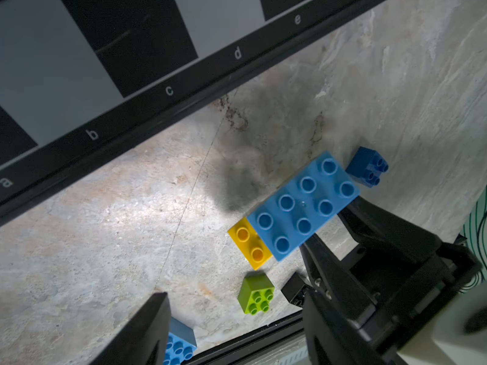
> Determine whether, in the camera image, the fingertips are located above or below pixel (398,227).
In the camera image, the fingertips are below pixel (398,227).
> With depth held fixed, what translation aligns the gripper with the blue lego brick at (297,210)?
Approximately 4.1 centimetres to the right and 1.2 centimetres up.
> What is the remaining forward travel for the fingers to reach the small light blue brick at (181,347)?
Something like 5.1 centimetres.
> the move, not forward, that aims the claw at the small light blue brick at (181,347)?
Roughly 5.4 centimetres to the left and 13.8 centimetres down.
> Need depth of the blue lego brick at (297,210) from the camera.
13.7 centimetres, roughly.
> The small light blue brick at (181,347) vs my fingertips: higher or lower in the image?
The small light blue brick at (181,347) is lower in the image.
